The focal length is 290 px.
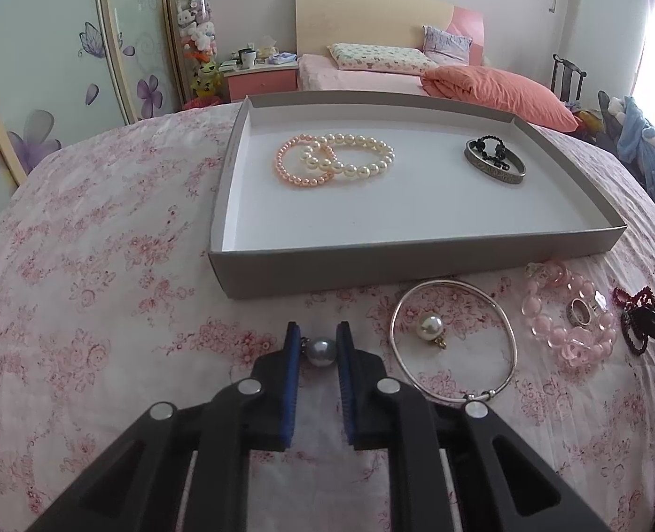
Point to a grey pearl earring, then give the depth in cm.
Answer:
(322, 352), 11.8 cm

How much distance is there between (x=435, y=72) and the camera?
3.683ft

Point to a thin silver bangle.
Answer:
(499, 315)

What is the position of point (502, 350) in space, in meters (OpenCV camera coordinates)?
(0.091, 0.044, 0.124)

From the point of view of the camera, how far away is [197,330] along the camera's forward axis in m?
0.128

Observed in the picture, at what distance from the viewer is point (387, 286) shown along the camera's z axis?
147 millimetres

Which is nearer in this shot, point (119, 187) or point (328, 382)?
point (328, 382)

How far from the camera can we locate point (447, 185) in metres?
0.206

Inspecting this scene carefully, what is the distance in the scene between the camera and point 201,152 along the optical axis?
231mm

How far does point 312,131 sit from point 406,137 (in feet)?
0.295

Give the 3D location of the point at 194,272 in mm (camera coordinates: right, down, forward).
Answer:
(-74, 4, 149)

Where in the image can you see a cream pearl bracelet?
(357, 155)

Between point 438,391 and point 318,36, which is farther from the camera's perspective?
point 318,36

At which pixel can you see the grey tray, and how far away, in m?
[414,261], 0.131 m

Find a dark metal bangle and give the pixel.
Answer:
[496, 162]

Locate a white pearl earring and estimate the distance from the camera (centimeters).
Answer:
[430, 329], 12.3 centimeters

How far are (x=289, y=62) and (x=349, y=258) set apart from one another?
74.59 inches

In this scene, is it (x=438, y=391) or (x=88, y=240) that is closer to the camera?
(x=438, y=391)

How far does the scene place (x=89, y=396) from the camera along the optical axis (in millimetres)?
97

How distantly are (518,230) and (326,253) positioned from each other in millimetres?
157

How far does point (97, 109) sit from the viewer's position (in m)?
0.781

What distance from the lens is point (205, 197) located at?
0.189m

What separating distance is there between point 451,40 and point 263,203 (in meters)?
2.257
